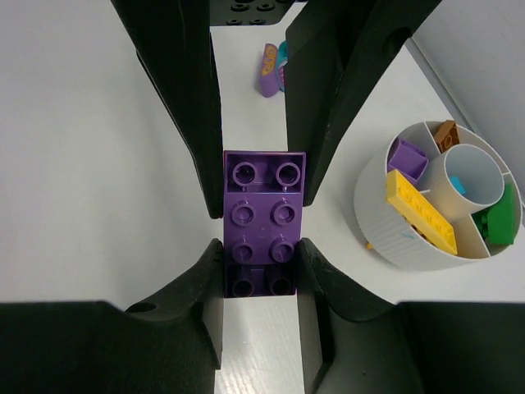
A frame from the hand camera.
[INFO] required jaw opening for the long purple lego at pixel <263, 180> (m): 0.032
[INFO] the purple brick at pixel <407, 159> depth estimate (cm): 30.4
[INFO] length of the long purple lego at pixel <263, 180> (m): 0.063
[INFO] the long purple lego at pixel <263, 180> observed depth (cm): 13.4
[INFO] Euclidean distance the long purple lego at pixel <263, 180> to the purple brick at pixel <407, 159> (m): 0.220
